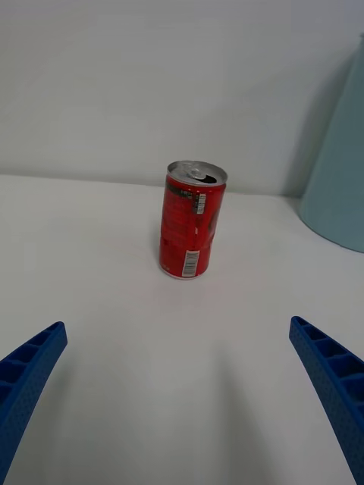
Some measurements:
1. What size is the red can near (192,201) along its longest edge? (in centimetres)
around 10.9 cm
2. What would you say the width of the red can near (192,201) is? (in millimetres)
About 47 mm.
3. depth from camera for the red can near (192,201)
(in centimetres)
The red can near (192,201) sits about 23.9 cm away.
